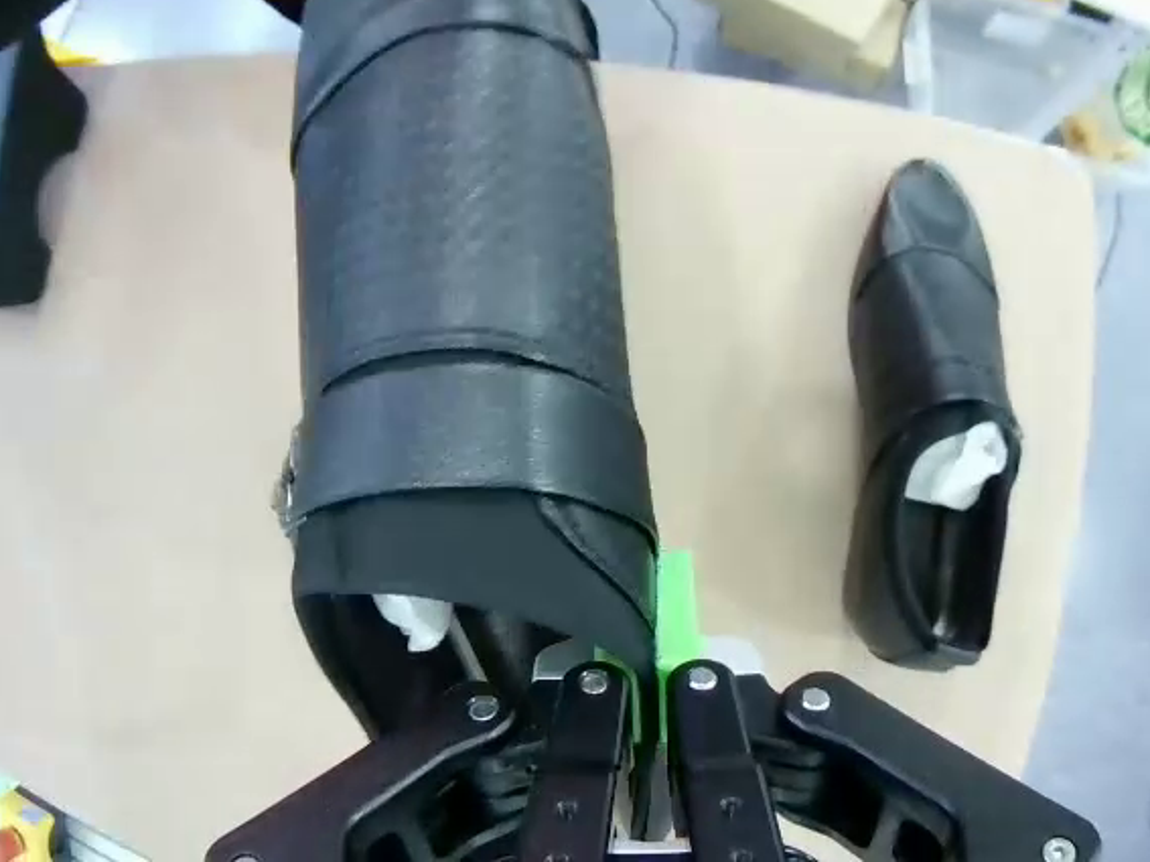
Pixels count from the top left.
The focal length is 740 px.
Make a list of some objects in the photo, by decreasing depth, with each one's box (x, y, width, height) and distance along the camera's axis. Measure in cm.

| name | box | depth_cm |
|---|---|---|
| black plastic part | [667, 661, 118, 201] | 7.5 |
| black plastic part | [517, 663, 114, 199] | 7.4 |

